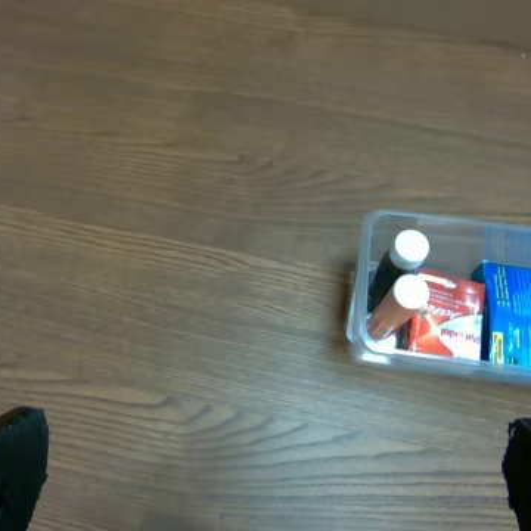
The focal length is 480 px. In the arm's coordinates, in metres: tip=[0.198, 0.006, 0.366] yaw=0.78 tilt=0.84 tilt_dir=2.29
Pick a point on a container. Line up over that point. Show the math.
Container: pixel (363, 332)
Going straight down, the gripper lands at: (245, 453)
Gap right in the picture ≈ 0.091 m
Gap up in the picture ≈ 0.091 m
Picture right, in the arm's axes = (cos(yaw), sin(yaw)) = (cos(0.78), sin(0.78)) = (0.711, 0.703)
Picture up, in the arm's axes = (-sin(yaw), cos(yaw)) = (-0.703, 0.711)
Move = gap right × picture right + gap up × picture up = 0.091 × (0.711, 0.703) + 0.091 × (-0.703, 0.711) = (0.001, 0.129) m
New position = tip + move = (0.198, 0.006) + (0.001, 0.129) = (0.199, 0.135) m
Length of the move = √(0.001² + 0.129²) = 0.129 m
Lined up before the move (within 0.02 m)? 0.129 ≥ 0.02, so no
